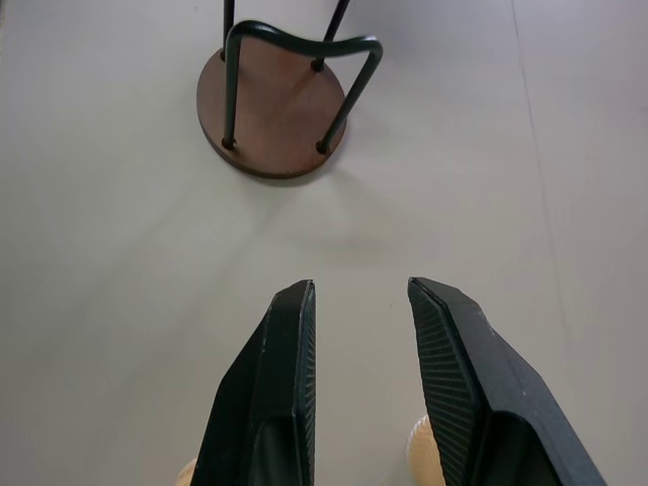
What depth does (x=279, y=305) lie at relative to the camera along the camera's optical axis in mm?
81

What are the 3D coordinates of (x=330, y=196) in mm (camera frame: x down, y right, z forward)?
(-33, 9, 288)

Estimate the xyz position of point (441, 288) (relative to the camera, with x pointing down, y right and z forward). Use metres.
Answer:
(0.010, 0.027, 0.088)

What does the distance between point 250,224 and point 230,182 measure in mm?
32

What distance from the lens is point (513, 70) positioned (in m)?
0.362

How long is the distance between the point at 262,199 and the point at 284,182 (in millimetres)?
20

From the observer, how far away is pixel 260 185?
279 millimetres

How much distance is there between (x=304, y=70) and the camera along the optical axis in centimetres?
29.7

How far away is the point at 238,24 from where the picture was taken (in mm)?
162

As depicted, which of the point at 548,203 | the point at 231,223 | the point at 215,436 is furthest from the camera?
the point at 548,203

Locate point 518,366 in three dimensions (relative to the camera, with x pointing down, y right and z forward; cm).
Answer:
(2.0, 3.3, 6.6)

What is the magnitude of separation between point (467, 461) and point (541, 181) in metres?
0.342

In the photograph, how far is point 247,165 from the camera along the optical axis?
0.883ft

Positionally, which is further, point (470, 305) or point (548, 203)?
point (548, 203)

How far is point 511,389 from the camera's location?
62mm

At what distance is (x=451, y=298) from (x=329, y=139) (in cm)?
19.6

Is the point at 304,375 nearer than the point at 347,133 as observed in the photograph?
Yes

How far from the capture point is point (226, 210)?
0.269m

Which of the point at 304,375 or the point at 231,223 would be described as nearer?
the point at 304,375

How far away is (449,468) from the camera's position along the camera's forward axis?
0.242 feet

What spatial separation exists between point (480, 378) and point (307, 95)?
10.50 inches

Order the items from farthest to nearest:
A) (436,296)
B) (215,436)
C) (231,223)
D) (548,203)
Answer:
(548,203)
(231,223)
(436,296)
(215,436)

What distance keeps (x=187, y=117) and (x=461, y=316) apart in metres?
0.252
